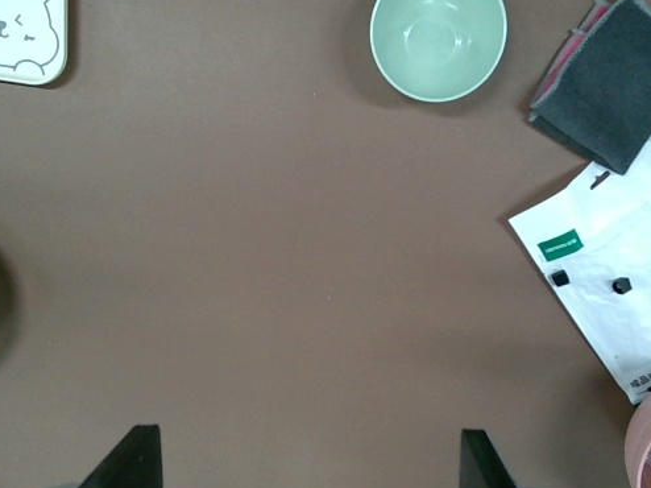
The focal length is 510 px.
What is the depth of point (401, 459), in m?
0.61
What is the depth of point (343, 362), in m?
0.58
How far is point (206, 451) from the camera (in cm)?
61.5
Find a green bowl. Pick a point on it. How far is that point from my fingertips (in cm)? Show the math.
Where the fingertips would meet: pixel (315, 441), depth ≈ 16.4 cm
Green bowl: pixel (438, 32), depth ≈ 48.6 cm
Ahead = object depth − fingertip depth = 48.6 − 16.4 = 32.2 cm
Right of the fingertips ≈ 9.6 cm
Down from the fingertips ≈ -27.3 cm
Total distance = √(ahead² + right² + down²) = √(32.2² + 9.6² + (-27.3)²) = 43.3 cm
